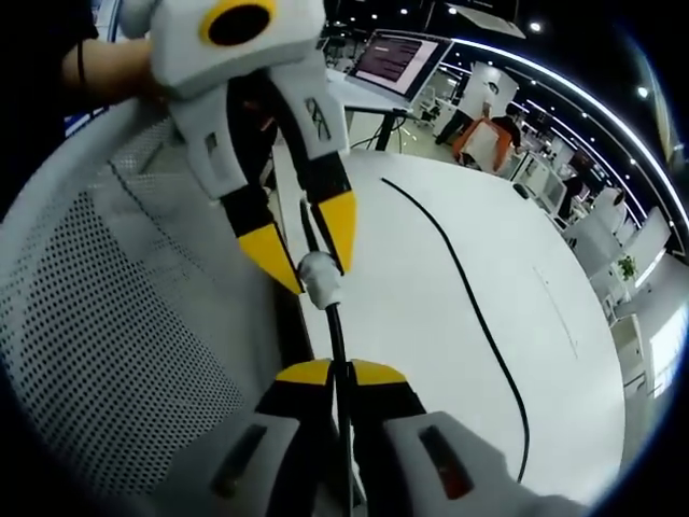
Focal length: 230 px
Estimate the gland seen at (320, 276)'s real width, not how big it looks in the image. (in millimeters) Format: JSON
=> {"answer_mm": 20}
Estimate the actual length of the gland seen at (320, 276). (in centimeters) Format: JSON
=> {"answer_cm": 3}
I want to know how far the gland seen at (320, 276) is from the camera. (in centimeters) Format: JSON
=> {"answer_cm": 12}
